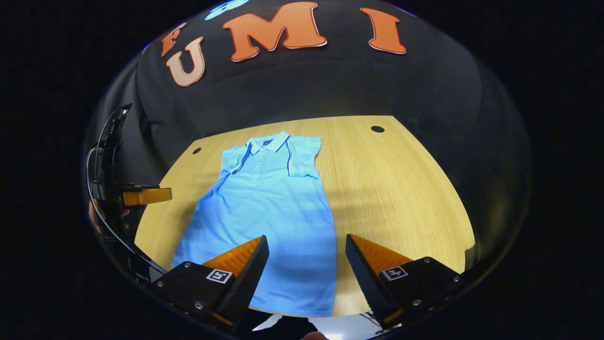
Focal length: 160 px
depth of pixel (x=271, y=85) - 0.477 m
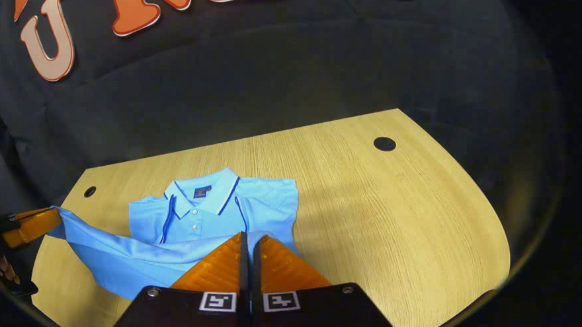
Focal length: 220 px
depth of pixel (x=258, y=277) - 0.092 m
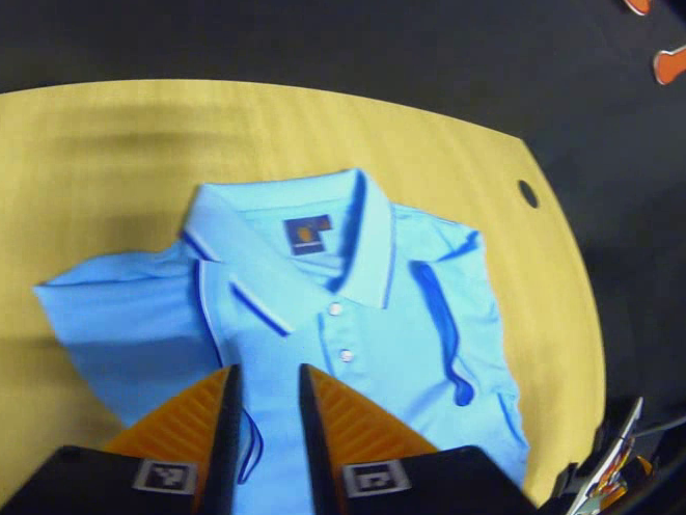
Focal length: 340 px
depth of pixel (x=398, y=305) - 0.262 m
